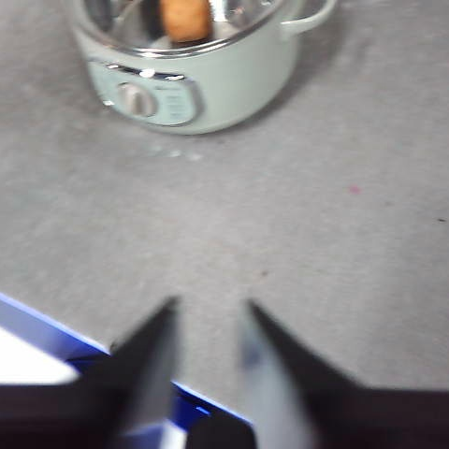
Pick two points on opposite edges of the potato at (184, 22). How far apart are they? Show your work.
True span: about 5.3 cm
Opposite edges: (162, 22), (211, 22)
Span in pixels = 211 - 162 = 49 px
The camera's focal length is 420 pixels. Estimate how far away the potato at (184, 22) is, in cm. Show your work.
Distance from the camera = focal length * true span / span in pixels = 420 * 5.3 / 49 = 45.4 cm
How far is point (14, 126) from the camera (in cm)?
52.0
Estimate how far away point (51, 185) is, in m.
0.48
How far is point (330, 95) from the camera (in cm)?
49.7
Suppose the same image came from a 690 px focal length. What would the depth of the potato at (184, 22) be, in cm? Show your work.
Distance from the camera = focal length * true span / span in pixels = 690 * 5.3 / 49 = 74.6 cm
